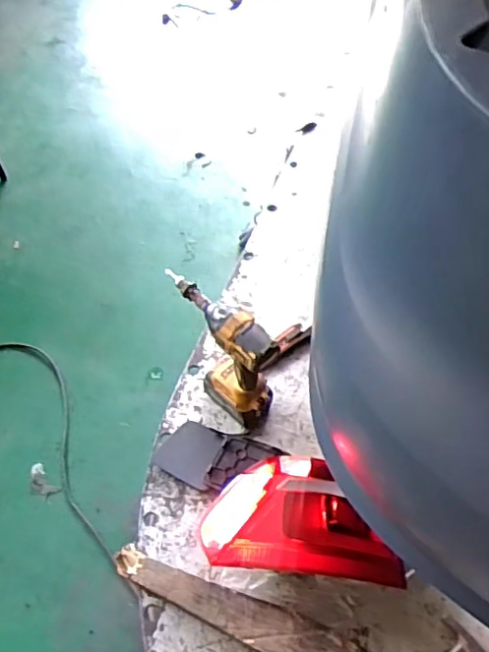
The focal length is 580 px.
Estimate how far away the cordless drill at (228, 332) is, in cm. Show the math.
Opposite edges: (166, 269), (254, 429)
Real size ≈ 30.5 cm
Apparent size = √((254 − 166)² + (429 − 269)²) = 183 px
Distance = focal length × real size ÷ apparent size = 580 × 30.5 ÷ 183 = 96.7 cm
